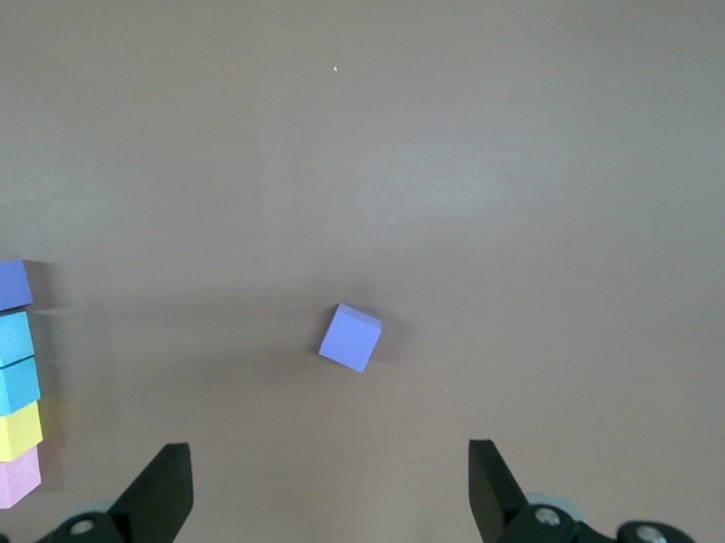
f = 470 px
the point at 251,457 depth estimate (cm):
65.7
viewer distance to the point at 450,400 (cm):
64.7
the point at 243,225 z-depth (cm):
62.3
the point at 107,85 distance to camera (cm):
60.6
